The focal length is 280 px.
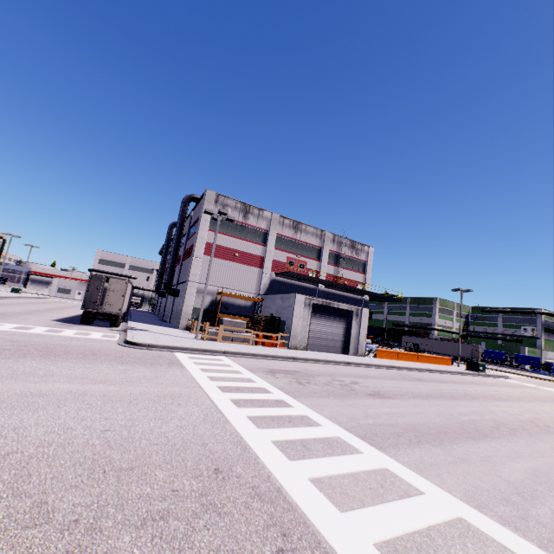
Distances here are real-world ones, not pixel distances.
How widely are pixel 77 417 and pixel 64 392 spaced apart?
1731 mm

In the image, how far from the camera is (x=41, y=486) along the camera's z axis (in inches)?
137

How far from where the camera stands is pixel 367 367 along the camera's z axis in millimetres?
21578

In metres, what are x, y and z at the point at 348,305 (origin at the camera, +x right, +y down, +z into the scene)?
(7.12, 2.89, 27.61)

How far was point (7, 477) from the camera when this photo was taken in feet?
11.7

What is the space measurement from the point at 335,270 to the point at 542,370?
5126 cm

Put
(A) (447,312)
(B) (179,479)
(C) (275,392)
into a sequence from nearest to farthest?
1. (B) (179,479)
2. (C) (275,392)
3. (A) (447,312)

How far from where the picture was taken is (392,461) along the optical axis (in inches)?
225

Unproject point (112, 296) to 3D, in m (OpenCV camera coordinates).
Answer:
(-12.89, 1.53, 21.77)

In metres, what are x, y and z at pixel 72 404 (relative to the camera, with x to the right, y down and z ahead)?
(-4.54, 2.83, 6.14)

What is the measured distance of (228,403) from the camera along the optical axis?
7.82 metres

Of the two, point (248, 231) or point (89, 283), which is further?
point (248, 231)

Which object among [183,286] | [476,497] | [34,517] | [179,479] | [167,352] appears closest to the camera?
[34,517]

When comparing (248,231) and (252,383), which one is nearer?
(252,383)

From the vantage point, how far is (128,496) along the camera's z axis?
356cm

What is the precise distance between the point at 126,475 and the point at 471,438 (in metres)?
8.97

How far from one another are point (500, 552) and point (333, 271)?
34260 millimetres

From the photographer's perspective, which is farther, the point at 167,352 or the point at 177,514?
the point at 167,352

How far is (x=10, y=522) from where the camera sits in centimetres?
291

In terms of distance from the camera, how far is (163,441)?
513 cm

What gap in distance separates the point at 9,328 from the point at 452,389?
2524 cm

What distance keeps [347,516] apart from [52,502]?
146 inches

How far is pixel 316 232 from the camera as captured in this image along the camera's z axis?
3634 cm
